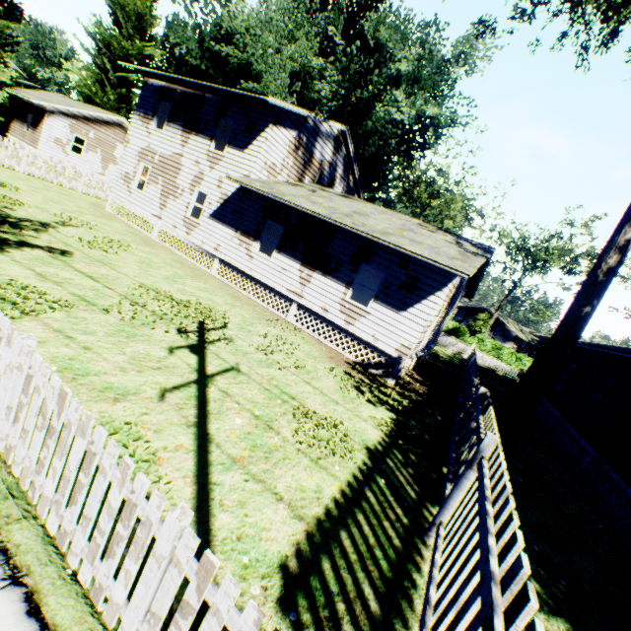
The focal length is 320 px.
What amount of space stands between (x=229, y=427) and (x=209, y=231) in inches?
500

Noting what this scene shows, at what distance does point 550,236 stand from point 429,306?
40.8m

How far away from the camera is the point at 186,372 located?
21.0 feet

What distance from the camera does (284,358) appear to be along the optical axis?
9.37m

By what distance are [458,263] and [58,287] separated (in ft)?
36.4

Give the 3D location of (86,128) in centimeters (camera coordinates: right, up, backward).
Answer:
(-2008, 1637, -2764)

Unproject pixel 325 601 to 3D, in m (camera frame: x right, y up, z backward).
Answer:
(0.11, -3.05, -3.36)

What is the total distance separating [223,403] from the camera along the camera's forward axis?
5.92 metres

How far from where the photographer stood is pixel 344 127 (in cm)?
1775

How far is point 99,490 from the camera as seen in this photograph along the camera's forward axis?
2.51 meters

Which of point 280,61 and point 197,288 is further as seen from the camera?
point 280,61

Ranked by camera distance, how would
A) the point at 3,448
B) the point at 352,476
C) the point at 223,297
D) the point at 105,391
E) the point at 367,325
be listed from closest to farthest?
1. the point at 3,448
2. the point at 105,391
3. the point at 352,476
4. the point at 367,325
5. the point at 223,297

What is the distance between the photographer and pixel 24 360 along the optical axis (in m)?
3.10

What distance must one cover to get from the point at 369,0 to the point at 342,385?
3678cm

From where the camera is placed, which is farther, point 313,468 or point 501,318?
point 501,318

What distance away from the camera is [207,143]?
1599cm

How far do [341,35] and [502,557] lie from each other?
40529 mm

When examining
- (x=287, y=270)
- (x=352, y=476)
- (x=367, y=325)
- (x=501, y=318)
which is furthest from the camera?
(x=501, y=318)

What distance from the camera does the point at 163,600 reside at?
2.16 metres

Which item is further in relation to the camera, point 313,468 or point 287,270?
point 287,270

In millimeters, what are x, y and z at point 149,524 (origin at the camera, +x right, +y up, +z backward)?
(-1178, -1478, -2236)

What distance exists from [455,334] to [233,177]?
4103 cm

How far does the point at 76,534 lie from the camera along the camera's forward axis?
8.64 feet
